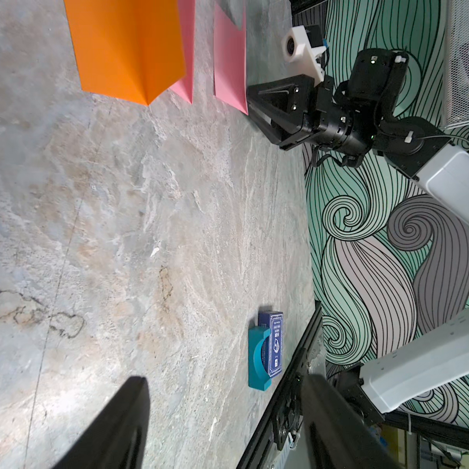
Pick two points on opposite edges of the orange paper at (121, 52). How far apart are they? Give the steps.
Physical span ≈ 7.3 cm
Endpoints: (74, 52), (182, 52)
Span in pixels = 182 − 74 = 108 px
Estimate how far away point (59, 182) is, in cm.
16.7
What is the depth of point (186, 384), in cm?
26.3
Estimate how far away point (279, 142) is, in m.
0.402
